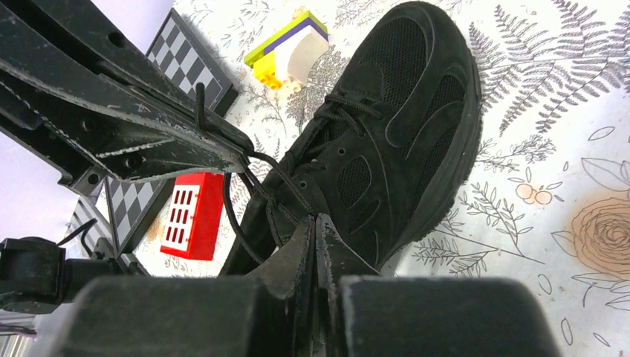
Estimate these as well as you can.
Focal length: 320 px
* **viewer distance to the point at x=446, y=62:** 7.7in
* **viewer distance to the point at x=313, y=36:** 12.4in
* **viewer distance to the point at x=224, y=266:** 8.5in
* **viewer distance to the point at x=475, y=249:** 8.1in
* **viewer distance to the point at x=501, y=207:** 8.0in
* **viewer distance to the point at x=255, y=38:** 16.6in
